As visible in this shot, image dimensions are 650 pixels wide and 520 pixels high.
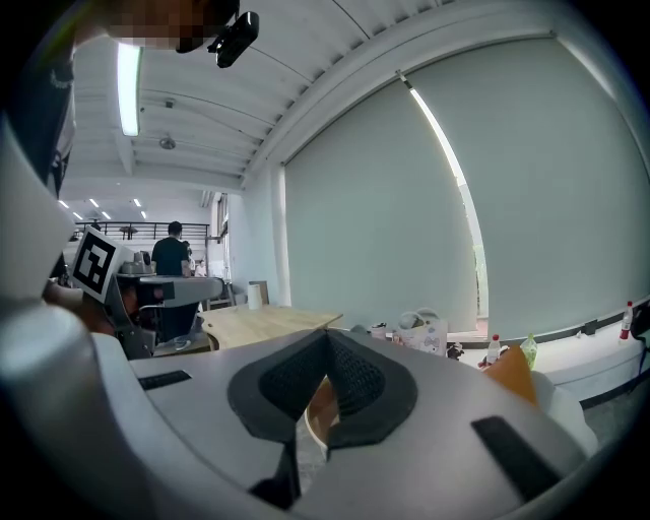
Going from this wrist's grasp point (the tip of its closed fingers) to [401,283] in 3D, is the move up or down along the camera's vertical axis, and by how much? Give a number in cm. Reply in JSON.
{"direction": "down", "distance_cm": 14.8}

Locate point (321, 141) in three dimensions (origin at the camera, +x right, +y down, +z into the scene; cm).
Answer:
(-7.9, -123.7, 144.8)

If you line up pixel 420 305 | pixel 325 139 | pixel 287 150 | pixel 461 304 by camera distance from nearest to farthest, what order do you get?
1. pixel 461 304
2. pixel 420 305
3. pixel 325 139
4. pixel 287 150

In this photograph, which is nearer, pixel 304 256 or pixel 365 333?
pixel 365 333

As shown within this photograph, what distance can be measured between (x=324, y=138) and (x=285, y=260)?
145.4 cm

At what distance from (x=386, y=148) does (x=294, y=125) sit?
118.6 cm

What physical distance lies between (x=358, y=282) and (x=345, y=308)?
279mm

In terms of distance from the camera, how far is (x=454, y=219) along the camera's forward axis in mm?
770

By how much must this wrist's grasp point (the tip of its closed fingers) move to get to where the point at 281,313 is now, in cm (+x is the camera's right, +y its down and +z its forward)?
(-39.3, 44.1, 112.9)

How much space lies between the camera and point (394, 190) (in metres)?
1.005

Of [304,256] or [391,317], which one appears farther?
[304,256]

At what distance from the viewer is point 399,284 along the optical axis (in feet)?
3.360

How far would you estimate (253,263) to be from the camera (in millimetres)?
2269

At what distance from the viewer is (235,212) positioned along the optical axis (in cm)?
304.5

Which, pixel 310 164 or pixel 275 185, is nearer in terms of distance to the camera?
pixel 310 164

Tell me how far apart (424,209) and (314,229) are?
3.363 feet

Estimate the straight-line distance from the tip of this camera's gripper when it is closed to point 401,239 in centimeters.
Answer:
104.4

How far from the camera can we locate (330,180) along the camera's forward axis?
139.5cm

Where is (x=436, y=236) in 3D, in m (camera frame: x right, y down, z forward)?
(0.677, -0.122, 0.852)

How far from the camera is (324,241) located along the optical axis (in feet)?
4.850

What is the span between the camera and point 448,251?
0.807 meters

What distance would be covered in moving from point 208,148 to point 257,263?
1903 mm

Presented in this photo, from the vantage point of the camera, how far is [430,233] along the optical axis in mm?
876

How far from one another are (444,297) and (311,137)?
2.030m

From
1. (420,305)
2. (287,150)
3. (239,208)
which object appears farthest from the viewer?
(239,208)

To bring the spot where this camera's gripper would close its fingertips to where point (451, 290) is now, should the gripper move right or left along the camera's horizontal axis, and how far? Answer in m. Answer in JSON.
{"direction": "right", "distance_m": 0.774}

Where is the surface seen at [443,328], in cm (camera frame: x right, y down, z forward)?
(72.9, 46.6, 79.2)
